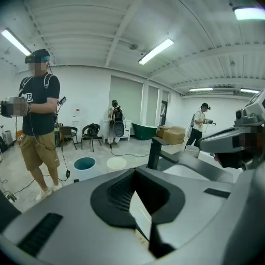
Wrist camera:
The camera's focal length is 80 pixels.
### Find out if the white cup at pixel (116,163) is farther than 0.4m from the camera
No.

### How far off is the spot at (174,133) from the white cup at pixel (116,163) (m)? Roughly is fine. Number only.
2.8

### Depth of the spot at (174,133) from the viewer (m)? Roughly is fine. Number only.
2.6

### Tell me the distance from the viewpoint to the spot at (186,111). Answer in m. Roughly is fine. Number only.
4.3

### Check the photo: how much farther is the spot at (115,93) than the spot at (72,150) (m)? Roughly is fine. Number only.
1.0

### Along the viewing direction, how far away is the spot at (147,78) (m)? Roughly is fine. Number only.
2.9

### What is the depth value of the spot at (90,156) (m)? Roughly is fine. Number only.
1.6

### Tell me the distance between the spot at (90,156) and the spot at (117,64). Answer in m. Roughly is fine. Number only.
3.0

